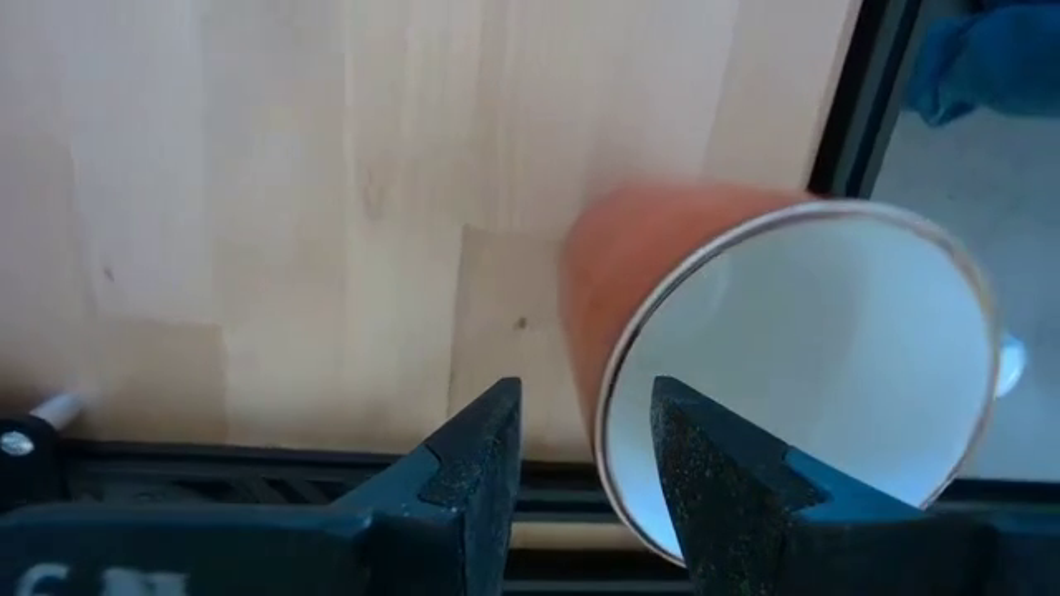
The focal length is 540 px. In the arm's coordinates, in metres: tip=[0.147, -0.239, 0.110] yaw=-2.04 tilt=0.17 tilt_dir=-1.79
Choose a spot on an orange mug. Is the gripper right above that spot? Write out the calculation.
Orange mug: pixel (873, 338)
Where the gripper would land: (508, 259)
Error right in the image ≈ 0.087 m
Error up in the image ≈ -0.002 m
Image right, in the arm's axes = (cos(yaw), sin(yaw)) = (cos(-2.04), sin(-2.04)) = (-0.452, -0.892)
Image up, in the arm's axes = (-sin(yaw), cos(yaw)) = (0.892, -0.452)
Move = error right · image right + error up · image up = 0.087 · (-0.452, -0.892) + (-0.002) · (0.892, -0.452) = (-0.041, -0.077) m
Goal = tip + move = (0.147, -0.239) + (-0.041, -0.077) = (0.106, -0.316) m
Length of the move = √((-0.041)² + (-0.077)²) = 0.087 m
Lined up (within 0.02 m)? 0.087 ≥ 0.02, so no
